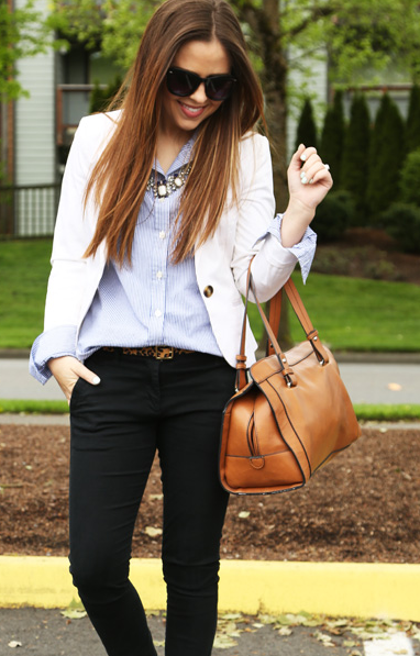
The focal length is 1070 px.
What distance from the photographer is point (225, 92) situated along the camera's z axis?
2655 millimetres

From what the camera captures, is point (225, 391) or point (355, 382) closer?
point (225, 391)

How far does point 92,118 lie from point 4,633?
1.97m

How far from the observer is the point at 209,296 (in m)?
2.66

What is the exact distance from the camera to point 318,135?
98.0 feet

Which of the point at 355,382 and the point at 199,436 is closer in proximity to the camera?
the point at 199,436

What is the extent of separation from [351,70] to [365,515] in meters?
16.6

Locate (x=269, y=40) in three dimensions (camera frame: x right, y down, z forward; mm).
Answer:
(584, -2817, 10501)

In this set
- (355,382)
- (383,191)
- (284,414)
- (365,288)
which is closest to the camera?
(284,414)

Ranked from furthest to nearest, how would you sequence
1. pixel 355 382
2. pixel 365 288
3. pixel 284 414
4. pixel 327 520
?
pixel 365 288, pixel 355 382, pixel 327 520, pixel 284 414

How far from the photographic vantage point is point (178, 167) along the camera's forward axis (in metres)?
2.74

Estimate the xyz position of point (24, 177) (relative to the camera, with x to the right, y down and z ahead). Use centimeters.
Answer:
(-553, -450, 3172)

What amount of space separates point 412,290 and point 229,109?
1909cm

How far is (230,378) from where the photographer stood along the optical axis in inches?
107

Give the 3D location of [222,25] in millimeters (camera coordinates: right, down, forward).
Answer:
(31, -742, 2631)

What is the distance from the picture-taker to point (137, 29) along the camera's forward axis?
710 inches

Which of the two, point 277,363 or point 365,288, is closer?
point 277,363

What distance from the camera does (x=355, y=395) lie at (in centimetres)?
1065

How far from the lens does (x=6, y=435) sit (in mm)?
6696

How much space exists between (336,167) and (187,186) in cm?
2721

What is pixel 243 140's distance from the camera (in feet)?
9.15

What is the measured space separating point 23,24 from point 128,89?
61.3ft

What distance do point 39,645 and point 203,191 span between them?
6.14ft
